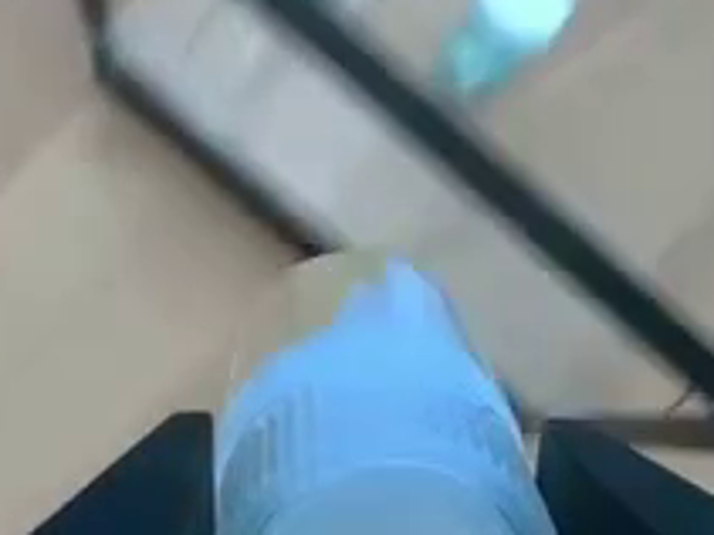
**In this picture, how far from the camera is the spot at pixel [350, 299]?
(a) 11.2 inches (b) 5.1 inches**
(b)

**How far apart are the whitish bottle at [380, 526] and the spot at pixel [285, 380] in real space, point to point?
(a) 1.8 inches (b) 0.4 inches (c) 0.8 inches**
(c)

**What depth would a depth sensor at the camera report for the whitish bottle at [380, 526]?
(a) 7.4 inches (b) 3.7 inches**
(b)

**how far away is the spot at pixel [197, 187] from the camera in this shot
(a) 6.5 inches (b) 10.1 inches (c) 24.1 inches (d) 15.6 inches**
(d)

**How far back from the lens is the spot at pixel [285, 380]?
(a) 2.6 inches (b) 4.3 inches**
(b)

